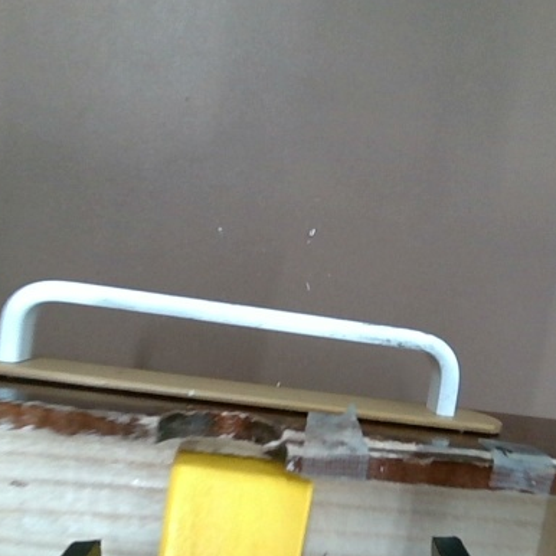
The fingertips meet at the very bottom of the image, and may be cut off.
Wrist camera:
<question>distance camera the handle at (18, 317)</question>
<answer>18.8 centimeters</answer>
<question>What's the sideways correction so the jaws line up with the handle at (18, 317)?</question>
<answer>left 8.6 centimeters</answer>
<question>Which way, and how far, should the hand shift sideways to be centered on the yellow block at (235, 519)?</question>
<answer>left 1.2 centimeters</answer>
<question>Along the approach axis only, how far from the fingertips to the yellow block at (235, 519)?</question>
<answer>2.1 centimeters</answer>
